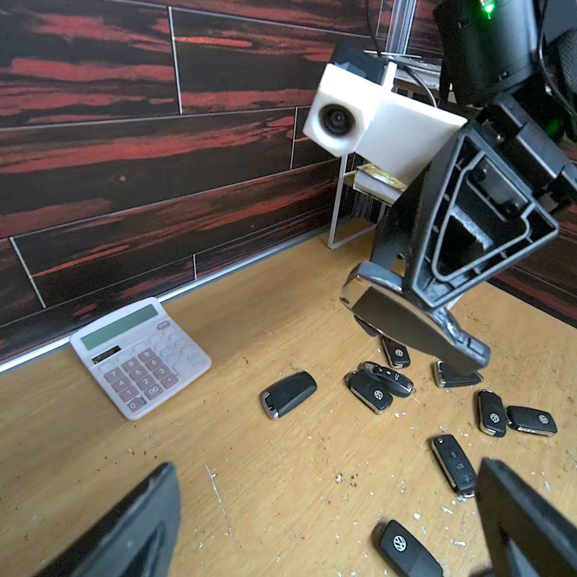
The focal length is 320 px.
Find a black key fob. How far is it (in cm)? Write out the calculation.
Location: (295, 389)
Opposite edges: (264, 408), (312, 377)
Size in pixels = sqrt((312 - 264)^2 + (408 - 377)^2) = 57 px
True size ≈ 7.5 cm
Distance from the camera = focal length * true size / size in pixels = 320 * 7.5 / 57 = 42.1 cm
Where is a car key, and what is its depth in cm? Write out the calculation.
Location: (532, 420)
Opposite edges: (506, 416), (556, 425)
Size in pixels = sqrt((556 - 506)^2 + (425 - 416)^2) = 51 px
True size ≈ 7.1 cm
Distance from the camera = focal length * true size / size in pixels = 320 * 7.1 / 51 = 44.5 cm
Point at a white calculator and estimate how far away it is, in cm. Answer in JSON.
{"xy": [140, 356], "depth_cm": 44.0}
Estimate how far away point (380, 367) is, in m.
0.487
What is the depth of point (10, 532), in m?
0.303
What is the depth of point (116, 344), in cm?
44.4
